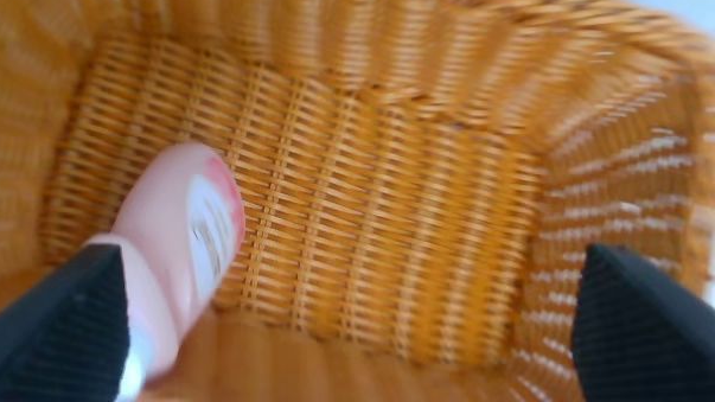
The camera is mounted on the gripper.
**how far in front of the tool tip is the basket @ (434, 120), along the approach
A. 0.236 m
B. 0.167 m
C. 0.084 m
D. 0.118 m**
A.

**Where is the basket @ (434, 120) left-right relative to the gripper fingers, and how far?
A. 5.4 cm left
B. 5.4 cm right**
B.

